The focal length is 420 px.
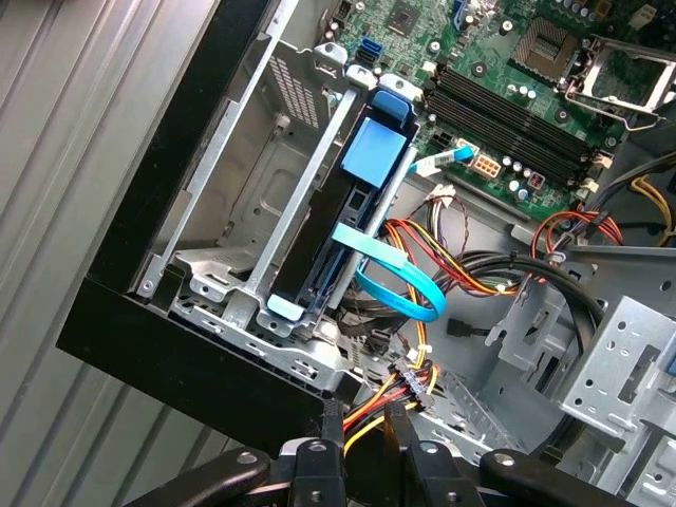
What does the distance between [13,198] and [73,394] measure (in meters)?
0.18

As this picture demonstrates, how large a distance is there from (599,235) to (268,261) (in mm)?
250

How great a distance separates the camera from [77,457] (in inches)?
14.49

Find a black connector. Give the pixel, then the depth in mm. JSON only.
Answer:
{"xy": [412, 386], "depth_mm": 181}

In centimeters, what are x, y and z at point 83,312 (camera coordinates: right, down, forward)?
(-11.0, 2.3, 18.0)

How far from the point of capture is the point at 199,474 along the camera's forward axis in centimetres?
9.3

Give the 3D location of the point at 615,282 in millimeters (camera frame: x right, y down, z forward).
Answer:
(170, 14, 254)

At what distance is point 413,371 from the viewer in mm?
187

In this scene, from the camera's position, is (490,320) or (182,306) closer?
(182,306)

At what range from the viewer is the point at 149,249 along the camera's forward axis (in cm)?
18.2

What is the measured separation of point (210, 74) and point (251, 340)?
0.12 meters

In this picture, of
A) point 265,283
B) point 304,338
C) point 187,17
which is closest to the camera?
point 265,283

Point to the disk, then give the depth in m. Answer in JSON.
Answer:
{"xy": [364, 158], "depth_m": 0.192}

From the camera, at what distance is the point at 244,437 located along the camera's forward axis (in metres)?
0.18

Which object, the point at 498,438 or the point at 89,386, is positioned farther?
the point at 89,386

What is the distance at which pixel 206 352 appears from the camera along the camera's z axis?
180 millimetres

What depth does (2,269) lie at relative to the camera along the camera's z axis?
361 mm

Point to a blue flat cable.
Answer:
(425, 287)

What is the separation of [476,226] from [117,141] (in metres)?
0.31

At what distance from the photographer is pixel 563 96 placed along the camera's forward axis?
1.073 ft
